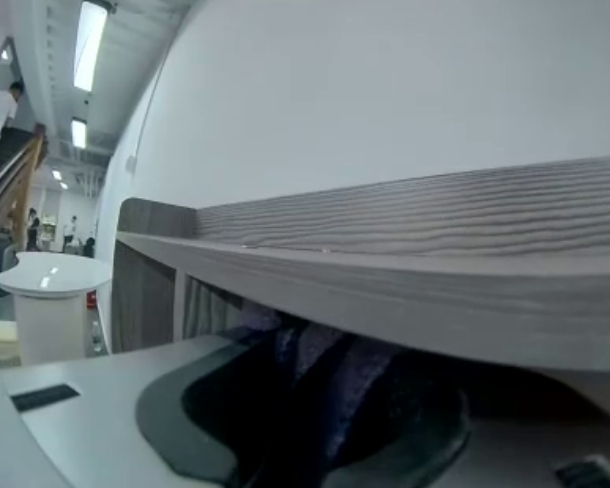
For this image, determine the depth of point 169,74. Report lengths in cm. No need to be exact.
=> roughly 92 cm
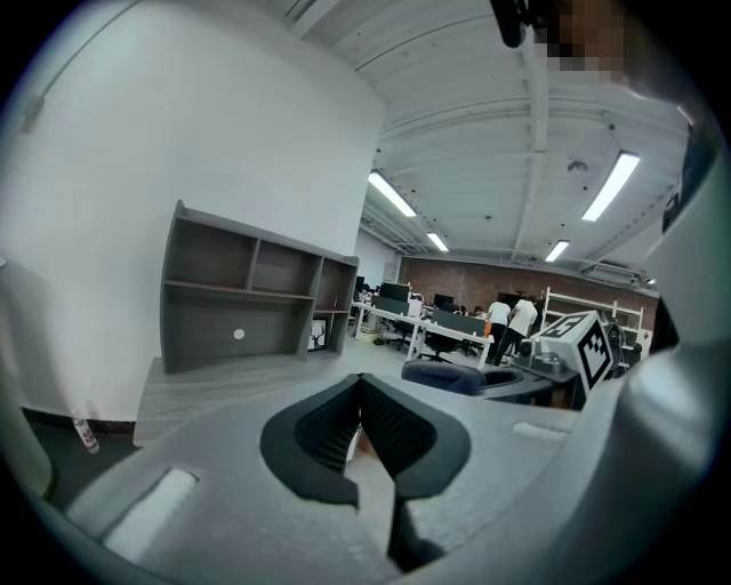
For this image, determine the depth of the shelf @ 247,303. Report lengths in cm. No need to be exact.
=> roughly 70 cm
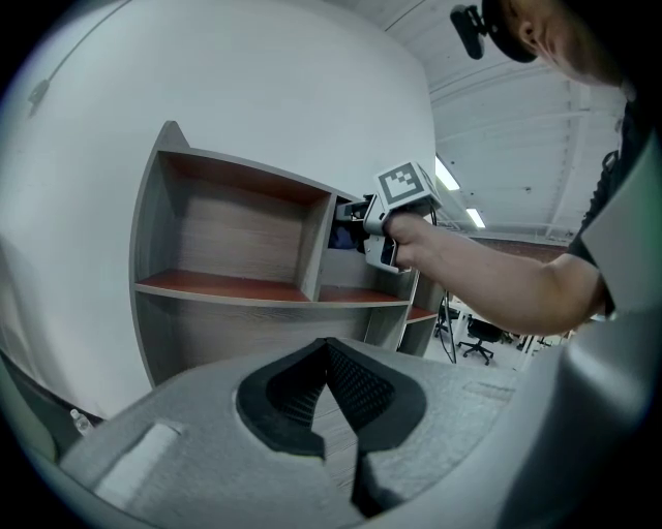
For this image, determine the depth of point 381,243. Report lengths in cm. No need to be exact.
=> roughly 23 cm
